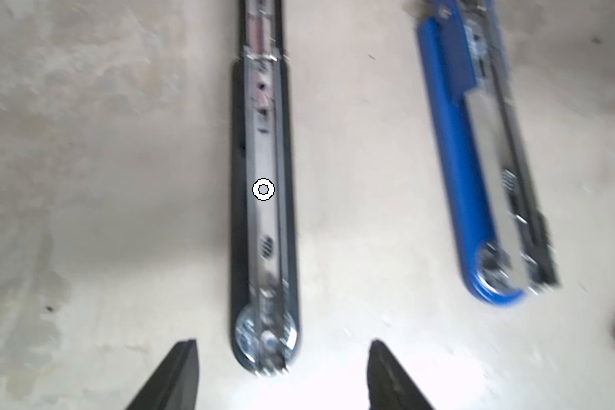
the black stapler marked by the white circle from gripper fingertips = 8.2 cm
